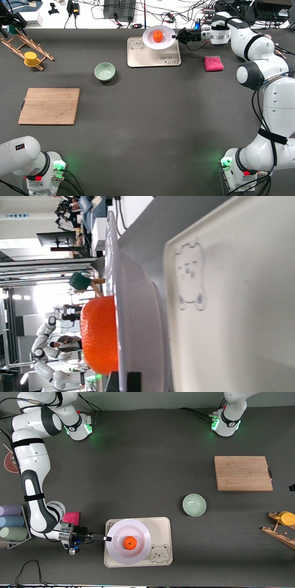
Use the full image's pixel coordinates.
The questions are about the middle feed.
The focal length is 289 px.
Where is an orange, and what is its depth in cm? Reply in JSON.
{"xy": [99, 335], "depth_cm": 21.1}
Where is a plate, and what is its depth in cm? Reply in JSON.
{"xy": [137, 327], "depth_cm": 16.9}
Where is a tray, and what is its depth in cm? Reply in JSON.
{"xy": [286, 283], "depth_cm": 22.2}
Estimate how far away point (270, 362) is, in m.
0.25
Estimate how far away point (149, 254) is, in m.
0.62
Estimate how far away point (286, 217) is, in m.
0.22
